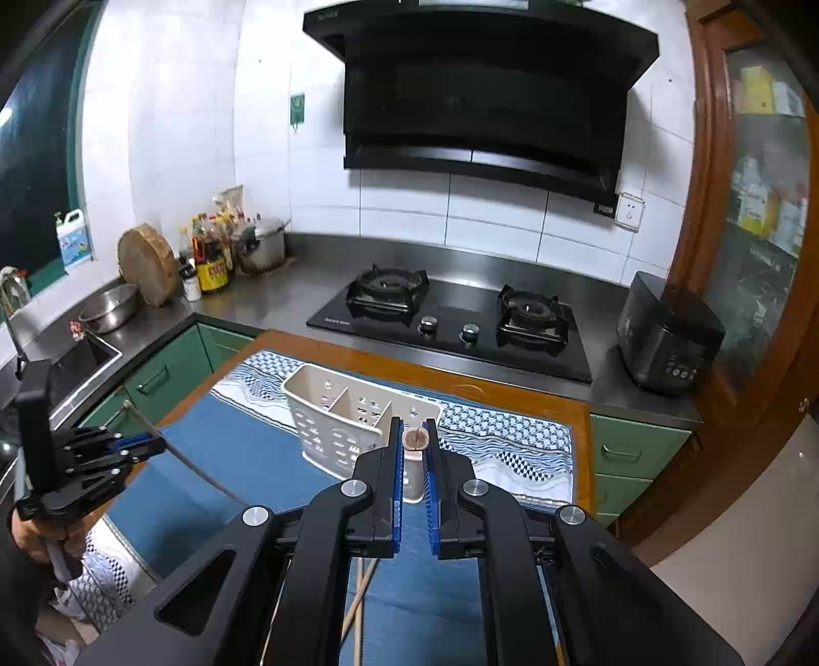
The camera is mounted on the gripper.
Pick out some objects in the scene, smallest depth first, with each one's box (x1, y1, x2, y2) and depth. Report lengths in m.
white wall socket: [615, 192, 645, 231], 0.780 m
black gas stove: [307, 266, 592, 383], 0.804 m
sauce bottle: [178, 225, 193, 266], 0.919 m
sauce bottle: [194, 236, 229, 293], 0.933 m
silver cooking pot: [232, 223, 285, 275], 1.047 m

